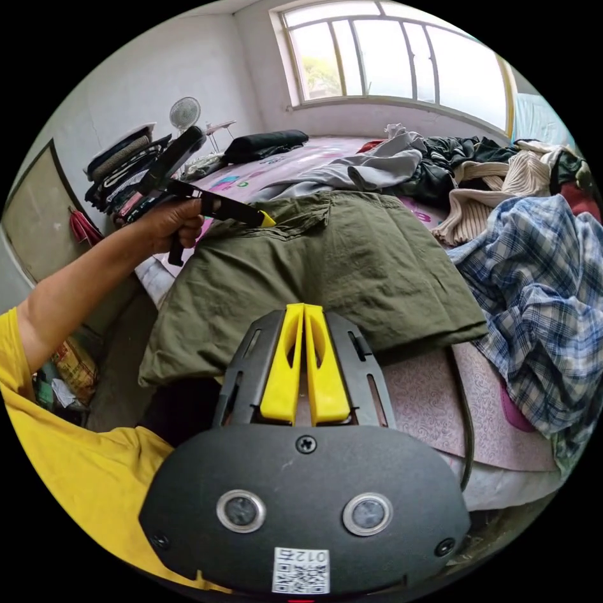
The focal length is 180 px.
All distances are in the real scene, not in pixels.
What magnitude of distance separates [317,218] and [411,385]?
281 millimetres

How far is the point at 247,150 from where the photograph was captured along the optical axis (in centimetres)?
110.0

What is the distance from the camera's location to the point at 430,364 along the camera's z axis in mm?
185

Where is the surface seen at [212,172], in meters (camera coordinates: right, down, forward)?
(-0.787, -1.152, 1.235)

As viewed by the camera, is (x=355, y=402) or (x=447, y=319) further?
(x=447, y=319)

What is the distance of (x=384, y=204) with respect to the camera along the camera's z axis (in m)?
0.326

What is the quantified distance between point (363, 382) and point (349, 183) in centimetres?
59.1

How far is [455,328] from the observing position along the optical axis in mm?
149

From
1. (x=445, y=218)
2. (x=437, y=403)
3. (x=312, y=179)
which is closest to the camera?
(x=437, y=403)

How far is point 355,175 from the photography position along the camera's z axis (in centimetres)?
42.8

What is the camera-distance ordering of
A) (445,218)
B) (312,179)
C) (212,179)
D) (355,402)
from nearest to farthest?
(355,402) < (445,218) < (312,179) < (212,179)

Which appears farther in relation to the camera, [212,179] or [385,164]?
[212,179]

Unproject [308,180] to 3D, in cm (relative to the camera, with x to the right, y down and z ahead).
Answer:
(2.2, -37.8, 48.6)

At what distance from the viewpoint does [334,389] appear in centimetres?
6.5

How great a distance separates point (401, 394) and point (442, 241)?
349 millimetres

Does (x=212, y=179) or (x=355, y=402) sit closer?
(x=355, y=402)

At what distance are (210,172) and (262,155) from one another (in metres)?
0.505

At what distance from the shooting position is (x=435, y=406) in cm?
15.5

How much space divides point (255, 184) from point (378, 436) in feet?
2.848

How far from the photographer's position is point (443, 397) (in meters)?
0.158

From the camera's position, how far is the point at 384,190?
446 mm

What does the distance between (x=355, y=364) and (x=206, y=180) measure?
157.2cm

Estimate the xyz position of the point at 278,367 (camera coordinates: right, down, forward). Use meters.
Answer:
(-0.010, 0.028, 0.074)
